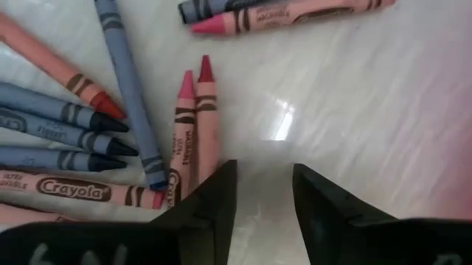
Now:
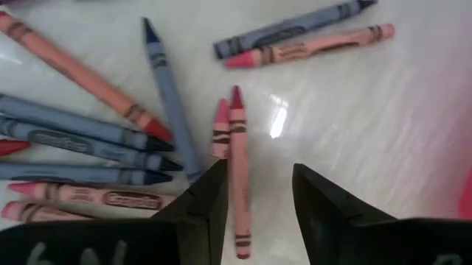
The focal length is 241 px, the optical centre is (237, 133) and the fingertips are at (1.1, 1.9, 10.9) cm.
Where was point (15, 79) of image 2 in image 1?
out of view
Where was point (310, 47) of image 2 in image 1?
[293, 10]
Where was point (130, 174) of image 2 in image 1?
[73, 158]
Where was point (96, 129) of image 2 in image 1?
[32, 103]
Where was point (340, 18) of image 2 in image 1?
out of view
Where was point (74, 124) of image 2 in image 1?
[5, 96]
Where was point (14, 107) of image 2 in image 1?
out of view
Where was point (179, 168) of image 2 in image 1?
[133, 153]
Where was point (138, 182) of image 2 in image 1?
[82, 168]
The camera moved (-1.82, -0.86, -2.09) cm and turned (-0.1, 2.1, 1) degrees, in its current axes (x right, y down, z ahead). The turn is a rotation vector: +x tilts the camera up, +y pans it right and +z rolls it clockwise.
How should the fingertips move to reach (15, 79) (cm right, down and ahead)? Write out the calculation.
Same point in image 1: out of view, so can't triangulate
Estimated depth ≈ 10.9 cm
Right of the camera ≈ -10.2 cm
Down from the camera ≈ -2.5 cm
From the fingertips = (right, down, depth) - fingertips = (-10.2, -2.5, 10.9) - (1.1, 1.9, 10.9) = (-11.3, -4.4, 0.0) cm
Is that point where the fingertips would close? no
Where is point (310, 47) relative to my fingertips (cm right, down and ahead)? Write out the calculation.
Same point in image 1: (293, 10)
Lens distortion: small
With the camera's turn undone = (293, 10) rotated by (0.1, -2.1, -1) degrees = (282, 10)
Shift in y = 10 - 47 = -37 px
Pixels from centre = 10 - 133 = -123 px
Depth = (focal length * move down - pixels from centre * move ahead) / shift = (241 * (-0.86) - (-123) * (-2.09)) / (-37) = (-207.26 - 257.07) / (-37) = -464.33 / (-37) = 12.5 cm
Right of the camera = (x - centre x) * depth / focal length = (310 - 237) * 12.5 / 241 = 3.8 cm
Down from the camera = (y - centre y) * depth / focal length = (47 - 133) * 12.5 / 241 = -4.5 cm
From the fingertips = (right, down, depth) - fingertips = (3.8, -4.5, 12.5) - (1.1, 1.9, 10.9) = (2.7, -6.4, 1.6) cm
Is that point where the fingertips would close? no
